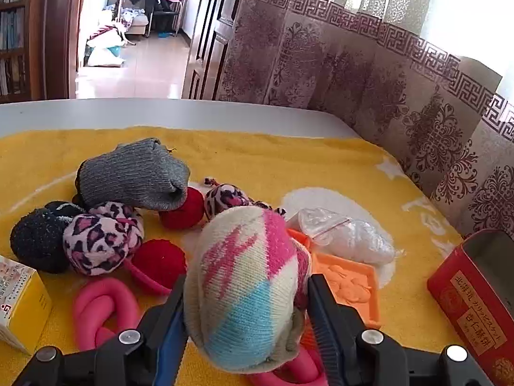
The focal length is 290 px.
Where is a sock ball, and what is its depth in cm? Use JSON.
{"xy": [190, 212], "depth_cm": 24.4}
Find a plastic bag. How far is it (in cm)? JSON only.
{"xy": [342, 236], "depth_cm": 26.5}
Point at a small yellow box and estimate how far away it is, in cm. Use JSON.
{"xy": [23, 309], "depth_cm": 12.7}
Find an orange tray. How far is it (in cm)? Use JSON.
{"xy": [353, 283], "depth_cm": 18.9}
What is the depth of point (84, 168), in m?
0.215
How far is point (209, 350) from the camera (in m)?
0.085
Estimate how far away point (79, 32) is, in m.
1.900
